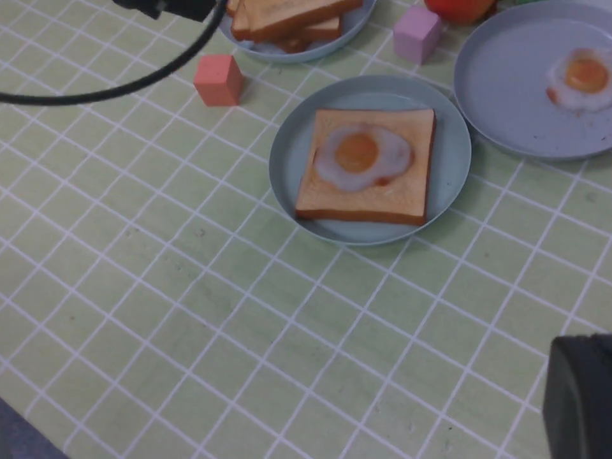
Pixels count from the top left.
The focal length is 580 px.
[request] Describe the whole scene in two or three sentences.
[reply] Several plates of what looks like toy breakfast food, including bread slices and fried eggs, sit on a table covered with a checked cloth. Two small coloured blocks lie among the plates. A dark cable crosses the upper left, and dark gripper parts show at the edges of the view.
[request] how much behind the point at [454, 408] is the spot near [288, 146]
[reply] My estimate is 13.8 centimeters.
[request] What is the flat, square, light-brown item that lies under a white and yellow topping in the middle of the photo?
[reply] A slice of bread
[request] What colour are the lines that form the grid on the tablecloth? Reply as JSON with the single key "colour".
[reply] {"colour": "white"}
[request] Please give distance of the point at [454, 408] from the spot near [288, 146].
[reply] About 28.5 centimeters, straight-line.
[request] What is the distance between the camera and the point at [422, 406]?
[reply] 43.0 centimeters from the camera.
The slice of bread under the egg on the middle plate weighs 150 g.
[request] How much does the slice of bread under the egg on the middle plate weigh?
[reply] The slice of bread weighs 150 g.
